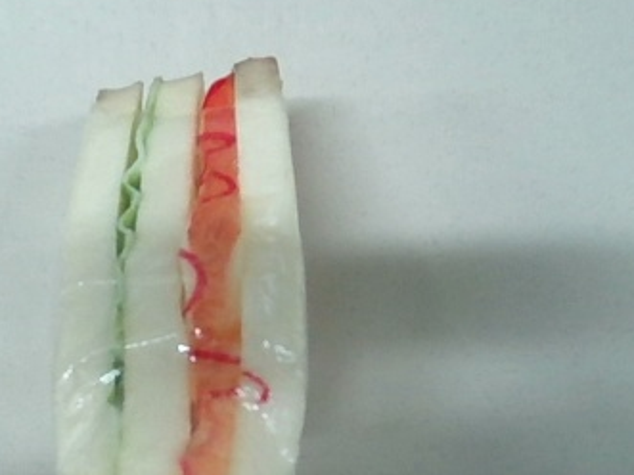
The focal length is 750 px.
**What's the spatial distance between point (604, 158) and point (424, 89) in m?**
~0.057 m.

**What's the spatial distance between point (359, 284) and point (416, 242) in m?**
~0.022 m.

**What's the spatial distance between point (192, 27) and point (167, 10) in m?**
~0.009 m.

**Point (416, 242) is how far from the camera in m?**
~0.231 m.

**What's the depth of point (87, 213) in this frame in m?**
~0.160 m.

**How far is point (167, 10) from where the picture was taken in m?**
~0.218 m.

